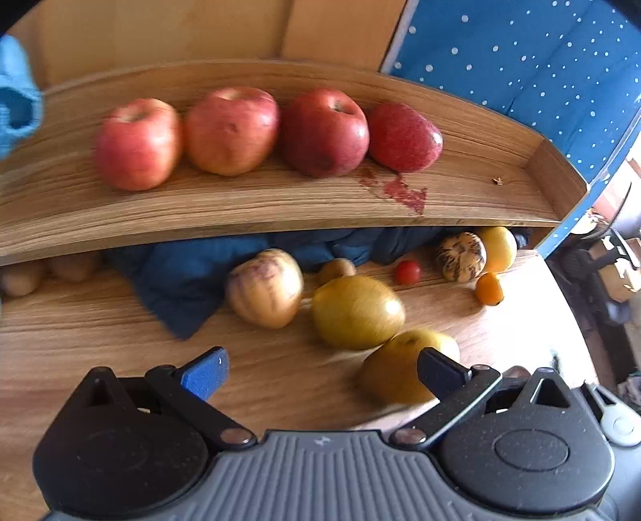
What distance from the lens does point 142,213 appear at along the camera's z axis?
164 millimetres

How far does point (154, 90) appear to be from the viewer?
163 mm

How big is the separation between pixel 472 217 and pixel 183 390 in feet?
0.856

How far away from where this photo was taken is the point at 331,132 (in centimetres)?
17.9

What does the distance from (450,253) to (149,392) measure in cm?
25.6

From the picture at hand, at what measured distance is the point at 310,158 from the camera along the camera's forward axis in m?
0.191

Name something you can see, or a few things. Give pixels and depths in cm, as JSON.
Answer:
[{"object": "dark blue cloth", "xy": [192, 277], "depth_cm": 18.9}]

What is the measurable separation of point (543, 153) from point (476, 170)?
0.489 feet

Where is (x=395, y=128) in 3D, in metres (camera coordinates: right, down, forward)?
(0.056, -0.116, 0.205)

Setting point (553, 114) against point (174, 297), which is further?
point (553, 114)

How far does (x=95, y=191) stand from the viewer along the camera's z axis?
16.2cm

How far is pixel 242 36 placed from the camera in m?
0.166

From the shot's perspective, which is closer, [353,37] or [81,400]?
[81,400]

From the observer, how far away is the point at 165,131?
145 millimetres

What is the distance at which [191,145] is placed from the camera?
0.538 feet

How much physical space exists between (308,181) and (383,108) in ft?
0.295

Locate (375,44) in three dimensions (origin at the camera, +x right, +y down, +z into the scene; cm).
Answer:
(4.5, -19.6, 19.1)

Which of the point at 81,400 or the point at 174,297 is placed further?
the point at 174,297
